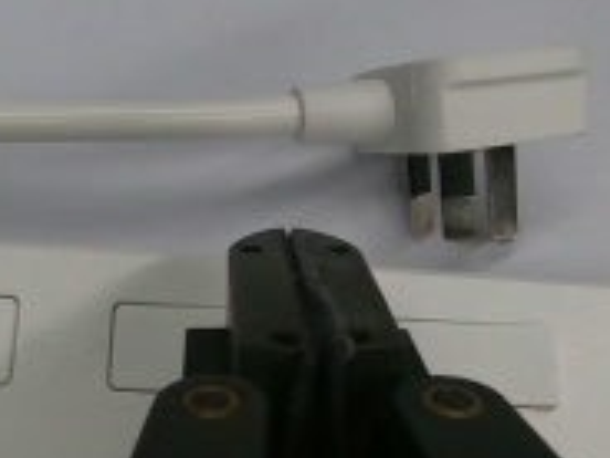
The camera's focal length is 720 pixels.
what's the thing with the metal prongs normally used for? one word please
power

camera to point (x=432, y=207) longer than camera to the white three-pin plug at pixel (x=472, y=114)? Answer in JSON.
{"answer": true}

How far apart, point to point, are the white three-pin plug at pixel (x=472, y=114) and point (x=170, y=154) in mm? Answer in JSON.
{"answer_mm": 59}

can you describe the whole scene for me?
a white plug with metal pins pointing down sits at the upper right, with its white cable running off to the left. a black two-jaw gripper comes up from the bottom with its jaws almost shut. behind it there's a white surface with thin rectangular outlines, and the background is a plain pale grey.

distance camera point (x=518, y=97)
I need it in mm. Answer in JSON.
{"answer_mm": 130}

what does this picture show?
a black gripper with its jaws nearly closed, near a white plug with metal pins and a white cable.

